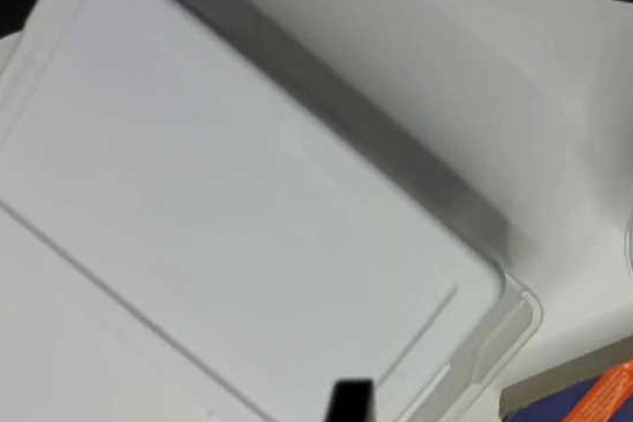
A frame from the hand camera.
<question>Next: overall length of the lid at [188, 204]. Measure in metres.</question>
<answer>0.328</answer>
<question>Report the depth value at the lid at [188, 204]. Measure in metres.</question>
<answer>0.533</answer>
